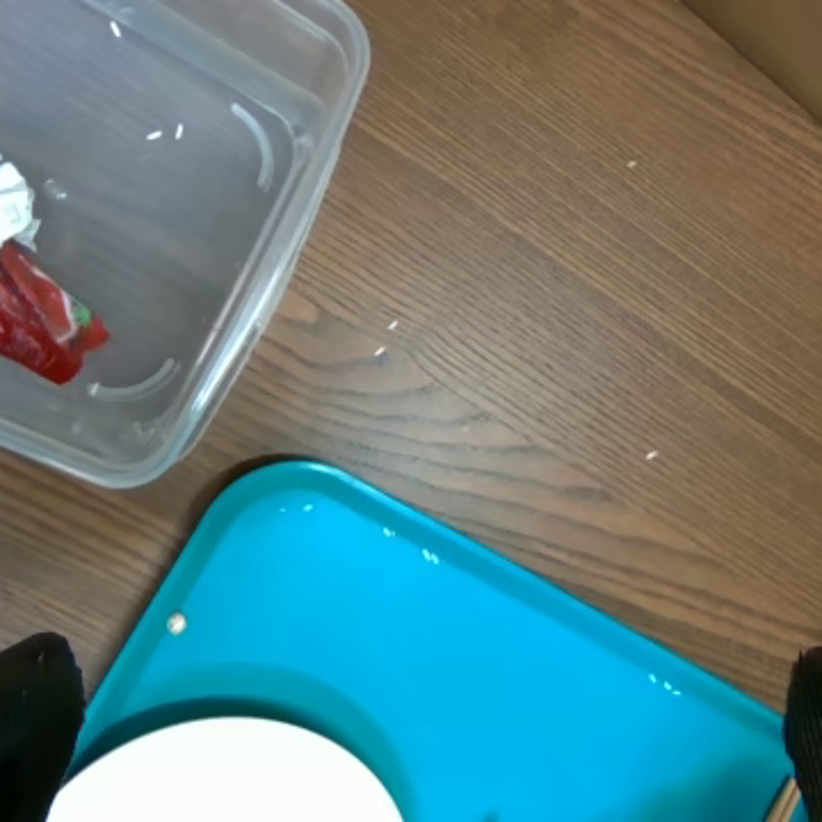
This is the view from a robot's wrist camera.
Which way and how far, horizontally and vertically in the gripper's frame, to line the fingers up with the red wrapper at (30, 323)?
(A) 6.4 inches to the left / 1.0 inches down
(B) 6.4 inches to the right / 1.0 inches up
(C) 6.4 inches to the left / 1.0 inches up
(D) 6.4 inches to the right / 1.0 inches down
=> (A) 6.4 inches to the left / 1.0 inches down
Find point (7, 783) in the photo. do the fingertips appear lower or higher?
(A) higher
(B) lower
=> (A) higher
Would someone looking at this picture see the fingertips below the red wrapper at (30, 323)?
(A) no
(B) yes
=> (B) yes
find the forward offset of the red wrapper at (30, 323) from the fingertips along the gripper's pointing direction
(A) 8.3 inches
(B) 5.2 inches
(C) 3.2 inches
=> (A) 8.3 inches
